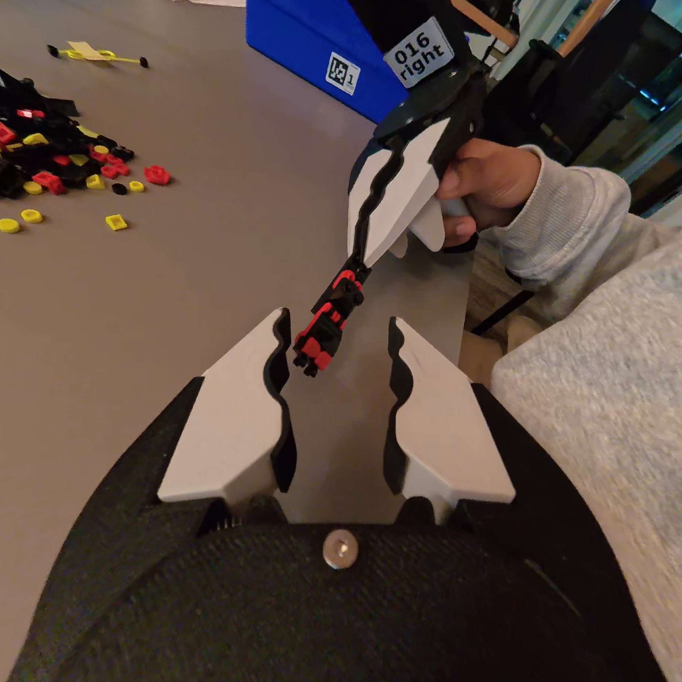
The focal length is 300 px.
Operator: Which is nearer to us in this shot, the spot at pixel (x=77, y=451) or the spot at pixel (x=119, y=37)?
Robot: the spot at pixel (x=77, y=451)
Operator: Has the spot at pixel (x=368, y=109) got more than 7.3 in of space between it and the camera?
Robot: yes
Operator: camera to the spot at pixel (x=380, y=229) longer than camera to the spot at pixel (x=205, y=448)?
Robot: yes
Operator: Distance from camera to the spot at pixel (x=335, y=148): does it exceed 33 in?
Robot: no
